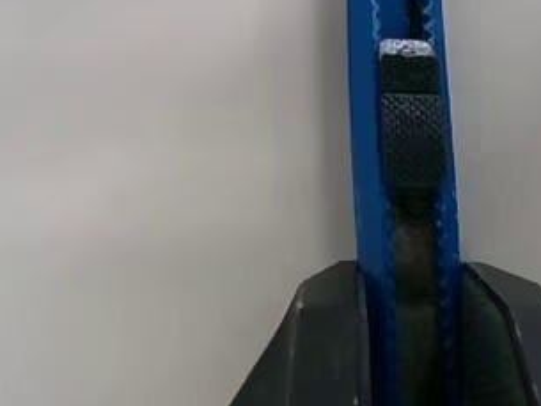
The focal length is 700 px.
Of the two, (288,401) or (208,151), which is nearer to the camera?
(288,401)

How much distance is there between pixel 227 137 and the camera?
0.348 ft

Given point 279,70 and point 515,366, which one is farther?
point 279,70

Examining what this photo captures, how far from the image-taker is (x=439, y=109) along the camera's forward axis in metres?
0.095

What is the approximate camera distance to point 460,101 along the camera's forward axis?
0.101 m

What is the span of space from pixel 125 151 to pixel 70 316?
2.6 centimetres

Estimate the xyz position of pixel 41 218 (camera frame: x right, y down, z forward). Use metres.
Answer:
(-0.034, 0.003, 0.110)

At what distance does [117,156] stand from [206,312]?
0.096 ft

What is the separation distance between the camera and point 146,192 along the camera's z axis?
0.107 m

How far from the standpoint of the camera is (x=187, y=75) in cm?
11.2

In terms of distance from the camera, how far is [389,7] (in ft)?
0.339

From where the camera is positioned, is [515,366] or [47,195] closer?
[515,366]

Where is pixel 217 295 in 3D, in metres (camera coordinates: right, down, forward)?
(-0.007, 0.013, 0.098)

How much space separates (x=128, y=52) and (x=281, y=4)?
0.026 m

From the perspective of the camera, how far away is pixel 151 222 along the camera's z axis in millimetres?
105

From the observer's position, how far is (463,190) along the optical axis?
3.84 inches

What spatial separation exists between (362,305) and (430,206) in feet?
0.069

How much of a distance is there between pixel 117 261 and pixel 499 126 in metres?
0.058

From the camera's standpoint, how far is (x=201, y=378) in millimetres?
94

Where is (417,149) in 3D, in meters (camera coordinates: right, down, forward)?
(0.020, -0.007, 0.093)
